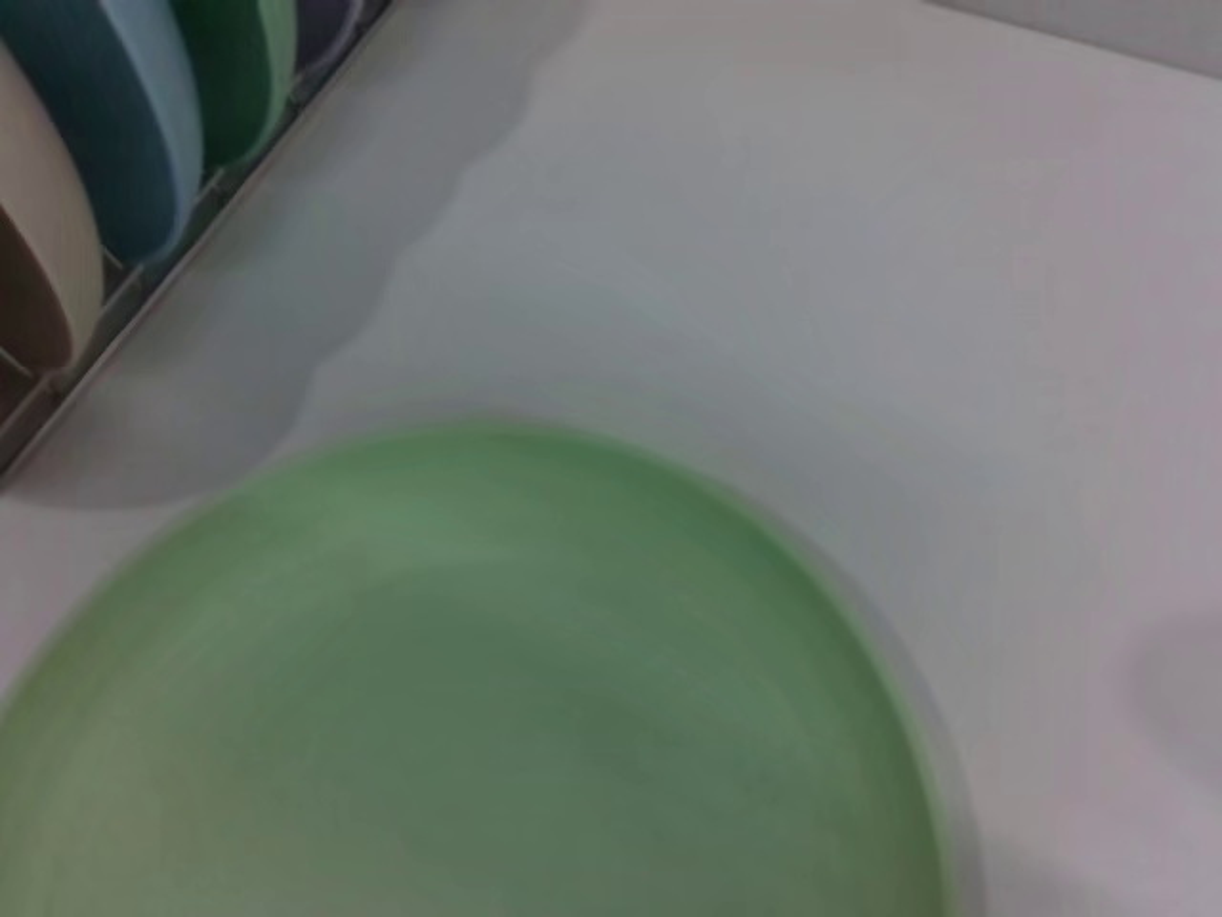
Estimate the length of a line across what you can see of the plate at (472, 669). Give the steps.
Actual span ~ 18.3 cm
Edges: (33, 672), (881, 672)
Span in the image = 881 - 33 = 848 px
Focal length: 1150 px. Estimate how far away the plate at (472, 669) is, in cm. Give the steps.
Distance from the camera = focal length * actual span / span in the image = 1150 * 18.3 / 848 = 24.8 cm
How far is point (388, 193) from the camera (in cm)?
32.7
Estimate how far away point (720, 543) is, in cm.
25.7
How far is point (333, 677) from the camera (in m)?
0.255
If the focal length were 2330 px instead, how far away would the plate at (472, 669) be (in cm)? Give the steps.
Distance from the camera = focal length * actual span / span in the image = 2330 * 18.3 / 848 = 50.3 cm
